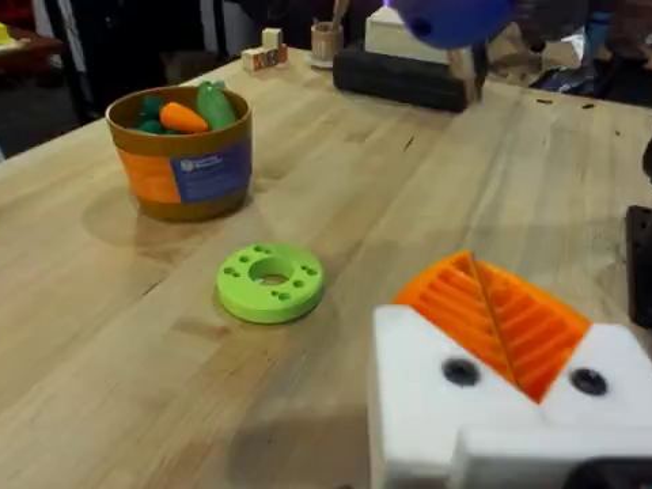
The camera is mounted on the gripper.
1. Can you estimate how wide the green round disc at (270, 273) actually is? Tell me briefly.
The green round disc at (270, 273) has a width of 8.5 cm.
